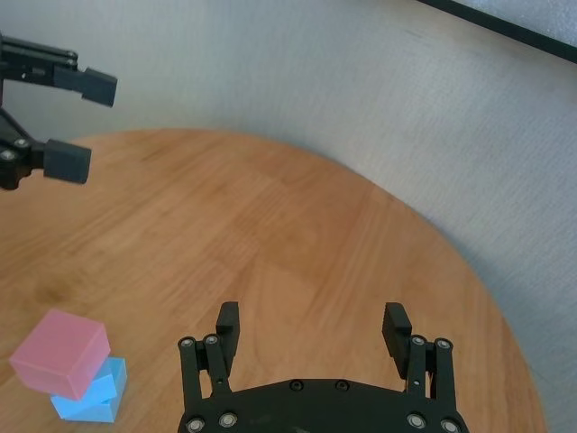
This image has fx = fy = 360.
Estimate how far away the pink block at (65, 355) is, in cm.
18.5
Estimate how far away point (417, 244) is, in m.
0.460
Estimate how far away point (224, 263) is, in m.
0.358
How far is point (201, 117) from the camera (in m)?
0.738
